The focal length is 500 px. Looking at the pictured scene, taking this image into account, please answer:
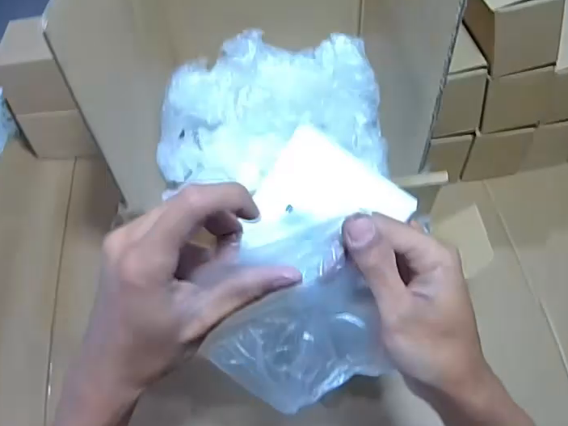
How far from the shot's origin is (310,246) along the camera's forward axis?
27.6 cm

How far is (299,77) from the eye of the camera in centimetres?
66.7

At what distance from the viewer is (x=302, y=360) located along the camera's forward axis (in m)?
0.295

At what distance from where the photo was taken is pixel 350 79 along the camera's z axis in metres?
0.631

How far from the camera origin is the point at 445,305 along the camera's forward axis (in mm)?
257

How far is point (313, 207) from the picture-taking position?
30.0 cm

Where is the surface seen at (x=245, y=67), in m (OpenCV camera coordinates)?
(-0.050, -0.190, 0.636)

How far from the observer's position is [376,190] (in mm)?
301

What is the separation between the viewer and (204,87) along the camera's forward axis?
0.642 meters

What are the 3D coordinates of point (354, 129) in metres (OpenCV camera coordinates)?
(0.090, -0.106, 0.629)

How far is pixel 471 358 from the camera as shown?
0.259 metres
